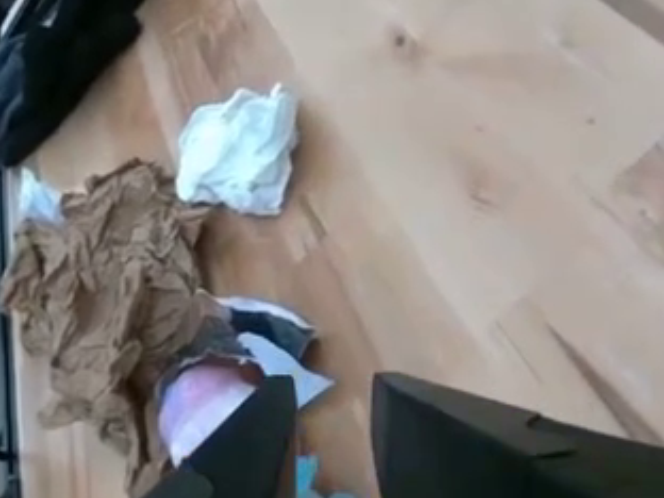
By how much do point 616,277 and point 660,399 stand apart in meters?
0.033

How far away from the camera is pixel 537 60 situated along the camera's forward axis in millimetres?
228

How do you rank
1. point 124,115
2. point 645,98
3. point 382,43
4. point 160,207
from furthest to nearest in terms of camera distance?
point 124,115 > point 160,207 > point 382,43 > point 645,98

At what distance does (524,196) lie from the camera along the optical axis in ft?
0.699

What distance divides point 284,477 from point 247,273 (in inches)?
8.28

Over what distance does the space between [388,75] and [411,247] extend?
0.077m

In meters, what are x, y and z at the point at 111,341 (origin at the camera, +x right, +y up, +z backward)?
(-0.099, -0.042, -0.301)

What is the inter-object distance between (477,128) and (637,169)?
5.7 centimetres

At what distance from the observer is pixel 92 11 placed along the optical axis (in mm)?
471

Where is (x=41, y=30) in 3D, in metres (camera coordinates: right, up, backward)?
(-0.203, 0.152, -0.470)

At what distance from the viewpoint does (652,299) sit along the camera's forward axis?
7.03 inches

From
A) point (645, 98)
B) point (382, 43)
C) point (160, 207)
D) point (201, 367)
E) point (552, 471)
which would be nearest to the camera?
point (552, 471)

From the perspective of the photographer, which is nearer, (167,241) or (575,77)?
(575,77)

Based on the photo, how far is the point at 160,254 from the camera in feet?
1.000

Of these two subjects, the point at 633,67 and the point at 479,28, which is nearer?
the point at 633,67

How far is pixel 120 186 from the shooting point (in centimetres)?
33.8

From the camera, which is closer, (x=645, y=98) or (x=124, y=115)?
(x=645, y=98)

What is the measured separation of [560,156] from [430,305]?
0.192ft

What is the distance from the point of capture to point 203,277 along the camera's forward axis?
0.313 meters

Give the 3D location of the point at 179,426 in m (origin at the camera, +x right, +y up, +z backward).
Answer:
(-0.054, -0.062, -0.236)

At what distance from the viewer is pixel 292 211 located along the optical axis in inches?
11.24

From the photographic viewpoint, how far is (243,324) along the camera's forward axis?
26.3 centimetres
